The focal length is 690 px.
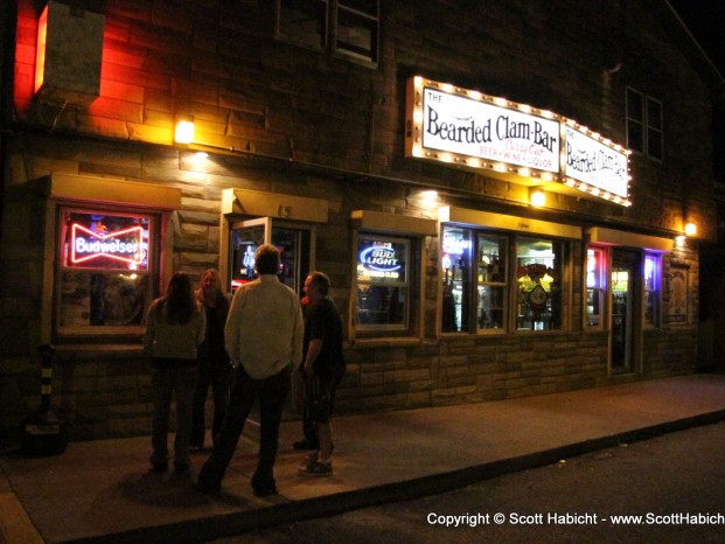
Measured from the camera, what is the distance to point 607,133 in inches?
546

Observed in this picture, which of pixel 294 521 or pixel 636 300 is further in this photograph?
pixel 636 300

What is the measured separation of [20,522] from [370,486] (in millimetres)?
2747

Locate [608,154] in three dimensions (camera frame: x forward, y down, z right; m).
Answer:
(13.03, -2.24, 4.70)

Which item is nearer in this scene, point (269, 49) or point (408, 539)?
point (408, 539)

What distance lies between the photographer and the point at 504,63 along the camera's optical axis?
11564 millimetres

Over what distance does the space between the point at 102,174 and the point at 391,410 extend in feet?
16.3

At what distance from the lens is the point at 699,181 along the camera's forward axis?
16.9 meters

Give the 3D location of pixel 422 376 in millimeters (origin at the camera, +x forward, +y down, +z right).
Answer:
(10091, 1537, 876)

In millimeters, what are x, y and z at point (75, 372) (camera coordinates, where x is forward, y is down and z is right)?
(7187, 1051, -2990)

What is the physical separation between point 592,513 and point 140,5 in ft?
22.7

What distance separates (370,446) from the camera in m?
7.52

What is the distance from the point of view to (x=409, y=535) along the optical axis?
17.2 ft

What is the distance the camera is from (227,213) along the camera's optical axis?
812 centimetres

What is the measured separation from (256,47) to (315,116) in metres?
1.15

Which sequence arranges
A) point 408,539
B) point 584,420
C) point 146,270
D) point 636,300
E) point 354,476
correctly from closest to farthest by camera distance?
point 408,539 → point 354,476 → point 146,270 → point 584,420 → point 636,300

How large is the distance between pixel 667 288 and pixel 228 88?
11.5 metres

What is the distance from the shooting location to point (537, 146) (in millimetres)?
11230

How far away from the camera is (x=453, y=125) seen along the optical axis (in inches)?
399

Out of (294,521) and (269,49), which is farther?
(269,49)

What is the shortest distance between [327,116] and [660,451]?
6.03 metres

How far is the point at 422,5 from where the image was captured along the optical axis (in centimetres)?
1029

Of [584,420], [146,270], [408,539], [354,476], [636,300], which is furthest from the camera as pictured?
[636,300]
